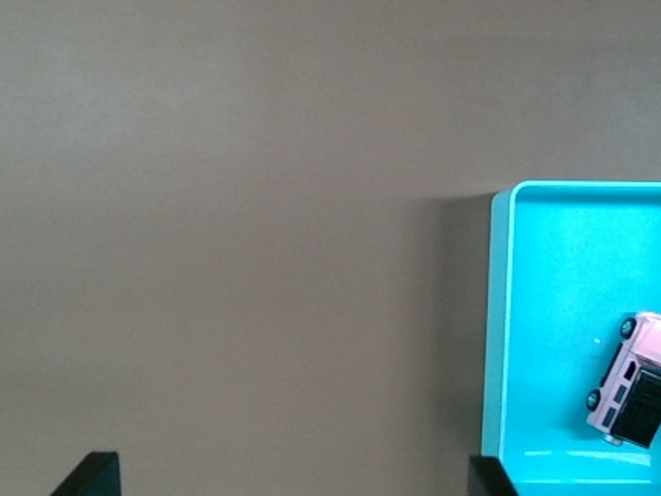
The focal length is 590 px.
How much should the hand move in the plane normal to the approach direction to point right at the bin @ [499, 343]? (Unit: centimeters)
right by 14.1 cm, down by 4.7 cm
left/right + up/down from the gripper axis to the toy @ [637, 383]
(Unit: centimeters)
right by 27.5 cm, down by 9.4 cm
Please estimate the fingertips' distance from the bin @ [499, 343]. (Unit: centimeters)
approx. 33.6 cm
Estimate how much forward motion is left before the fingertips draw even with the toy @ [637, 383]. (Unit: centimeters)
approx. 33.9 cm
